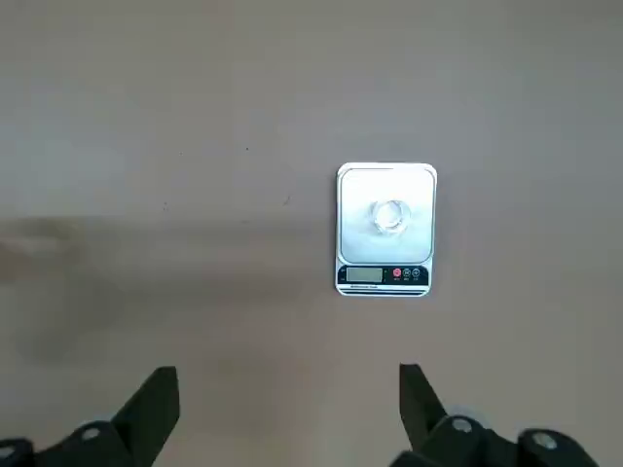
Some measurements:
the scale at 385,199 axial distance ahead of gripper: 15.8in
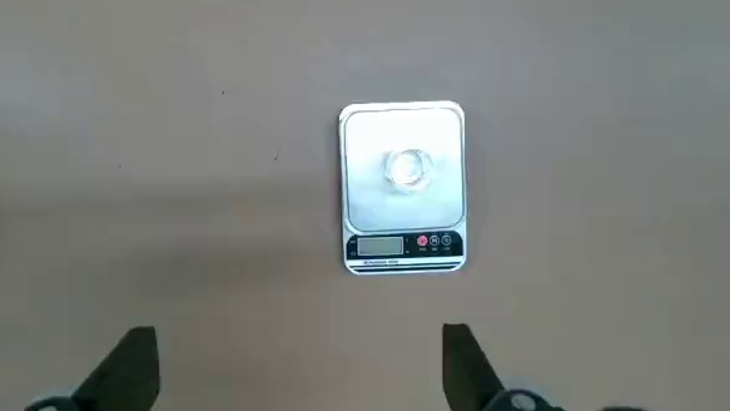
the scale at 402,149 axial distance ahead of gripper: 16.0in
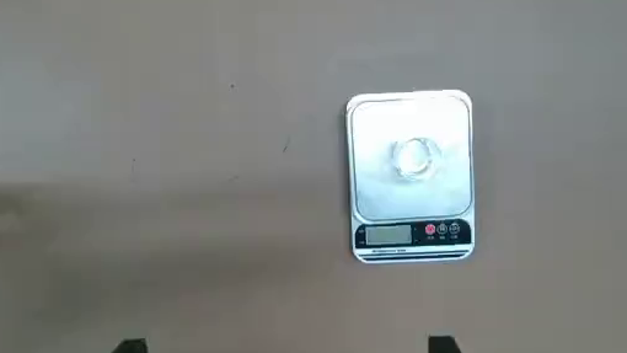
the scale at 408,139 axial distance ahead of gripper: 15.8in
